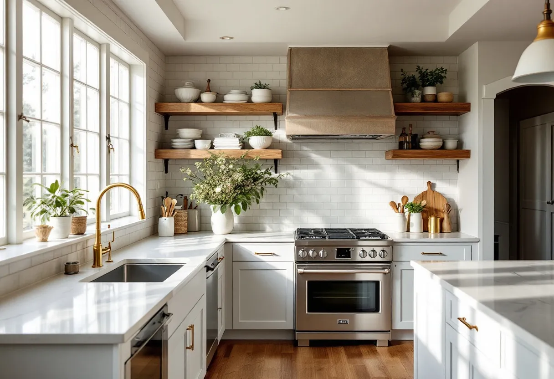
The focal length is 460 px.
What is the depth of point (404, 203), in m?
4.598
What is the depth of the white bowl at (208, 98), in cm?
444.1
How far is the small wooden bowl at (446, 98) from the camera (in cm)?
439.8
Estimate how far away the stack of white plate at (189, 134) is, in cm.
448.4
